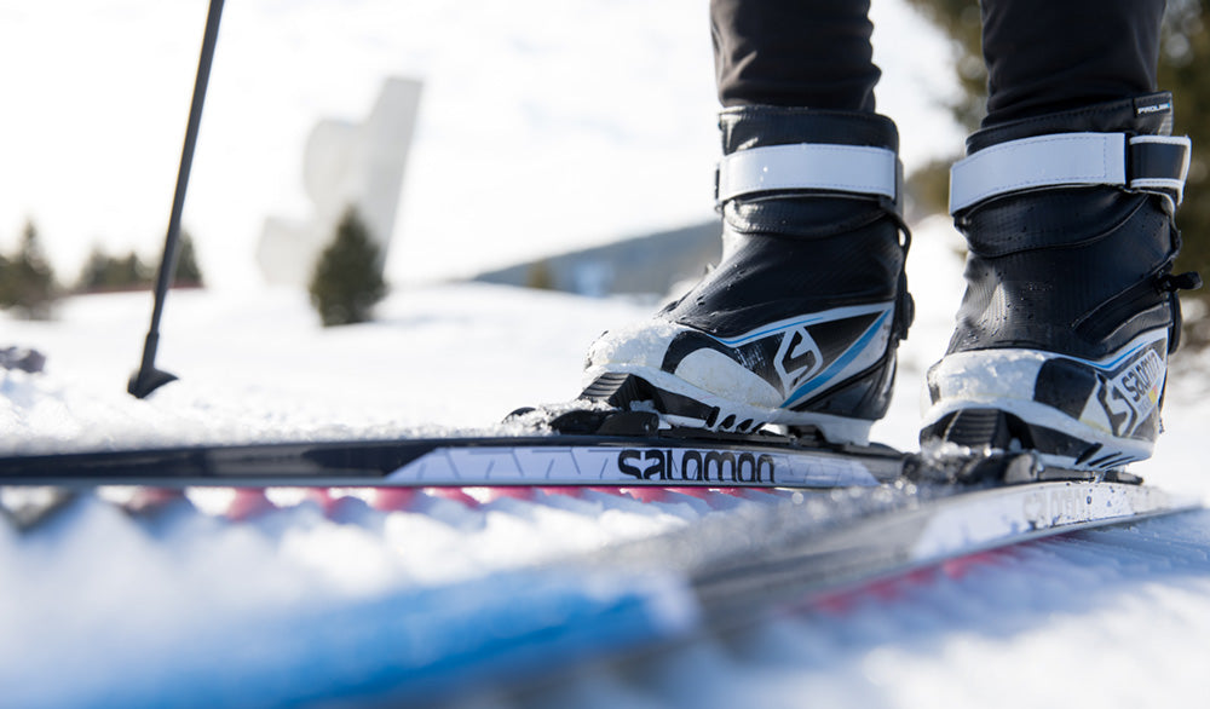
- Looking at this photo, is the black ski boot at (1066, 286) farther from the camera than pixel (313, 485)?
- yep
- Determine the distance from the white velcro strap at (1071, 165) to the black ski boot at (1066, 286). Answer in meters.
- approximately 0.074 m
- Report the depth value at the white velcro strap at (1071, 165). Answer in meters.
- approximately 0.576 m
- Tell me how far into the scene pixel (1127, 69) sits, measured from the camera. Answer in meters.
- approximately 0.584 m
- What's the length of the vector from pixel (599, 424) to pixel (580, 449)? Answer in meters.
- approximately 0.027 m
